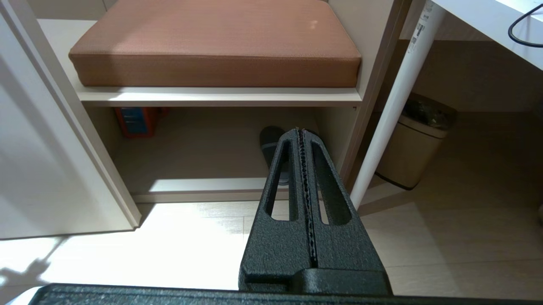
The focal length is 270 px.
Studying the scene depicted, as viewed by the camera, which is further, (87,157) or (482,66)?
(482,66)

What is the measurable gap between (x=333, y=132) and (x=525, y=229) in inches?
28.86

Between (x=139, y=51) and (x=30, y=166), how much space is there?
36.9cm

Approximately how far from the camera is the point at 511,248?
865 mm

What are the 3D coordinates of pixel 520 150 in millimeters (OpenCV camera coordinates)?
(1087, -18, 1179)

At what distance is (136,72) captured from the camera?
0.65m

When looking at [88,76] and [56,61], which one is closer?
[56,61]

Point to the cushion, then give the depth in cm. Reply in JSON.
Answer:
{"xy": [216, 42], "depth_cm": 66.6}

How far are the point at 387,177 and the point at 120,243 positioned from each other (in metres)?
0.94

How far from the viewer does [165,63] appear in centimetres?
63.8

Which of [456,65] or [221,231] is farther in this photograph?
[456,65]

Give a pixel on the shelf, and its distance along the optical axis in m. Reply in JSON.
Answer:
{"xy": [220, 96], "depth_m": 0.665}

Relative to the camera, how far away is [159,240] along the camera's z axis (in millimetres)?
841

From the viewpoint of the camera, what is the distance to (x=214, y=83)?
681 millimetres

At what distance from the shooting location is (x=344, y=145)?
819 millimetres

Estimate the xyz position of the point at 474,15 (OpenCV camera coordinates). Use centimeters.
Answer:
(23.9, -16.4, 31.8)

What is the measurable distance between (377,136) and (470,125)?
0.92 m

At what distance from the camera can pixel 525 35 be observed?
0.842 ft

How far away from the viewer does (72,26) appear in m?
0.91
